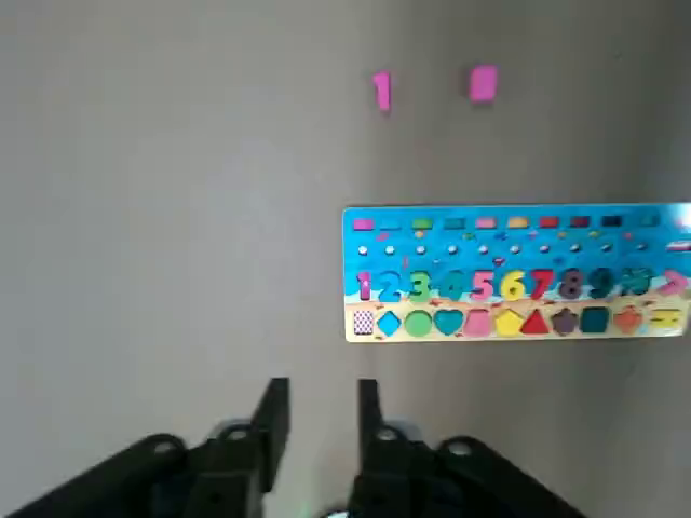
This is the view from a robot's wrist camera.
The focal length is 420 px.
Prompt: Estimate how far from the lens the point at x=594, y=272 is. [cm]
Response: That's 52.2 centimetres.

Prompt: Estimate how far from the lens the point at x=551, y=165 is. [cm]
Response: That's 48.2 centimetres.

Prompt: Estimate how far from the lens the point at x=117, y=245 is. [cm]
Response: That's 51.6 centimetres.

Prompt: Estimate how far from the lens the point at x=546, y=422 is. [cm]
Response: That's 59.6 centimetres.

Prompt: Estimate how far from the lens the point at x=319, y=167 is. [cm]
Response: That's 48.5 centimetres.

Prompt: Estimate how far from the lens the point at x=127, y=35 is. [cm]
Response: That's 44.1 centimetres.

